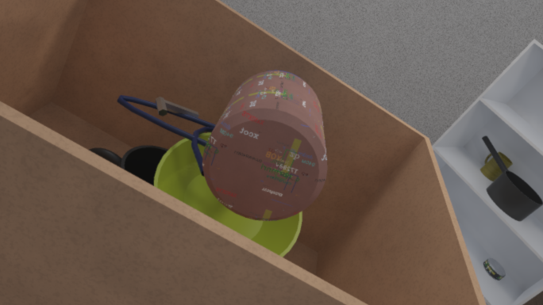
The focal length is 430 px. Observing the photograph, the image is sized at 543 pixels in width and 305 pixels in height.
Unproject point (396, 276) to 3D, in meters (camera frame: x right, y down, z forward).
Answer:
(0.111, 0.111, 0.377)

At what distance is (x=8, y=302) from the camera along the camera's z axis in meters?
0.25

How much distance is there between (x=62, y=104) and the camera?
52.8 centimetres

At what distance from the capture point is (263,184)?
30.1cm

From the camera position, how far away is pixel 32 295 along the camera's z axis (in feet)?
0.79

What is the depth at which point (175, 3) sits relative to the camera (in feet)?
1.46

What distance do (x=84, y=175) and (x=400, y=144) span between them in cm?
36.9

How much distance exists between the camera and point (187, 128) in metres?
0.52

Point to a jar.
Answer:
[267,148]

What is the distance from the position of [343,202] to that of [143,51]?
295 millimetres

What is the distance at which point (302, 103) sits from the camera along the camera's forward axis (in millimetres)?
322

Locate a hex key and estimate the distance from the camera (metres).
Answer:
(172, 108), 0.425 metres

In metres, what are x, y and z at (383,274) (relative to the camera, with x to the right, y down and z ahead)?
(0.105, 0.115, 0.400)

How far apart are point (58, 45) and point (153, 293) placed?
0.34 meters

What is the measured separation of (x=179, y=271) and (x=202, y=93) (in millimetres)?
305

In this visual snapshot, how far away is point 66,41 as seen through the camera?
0.47 m
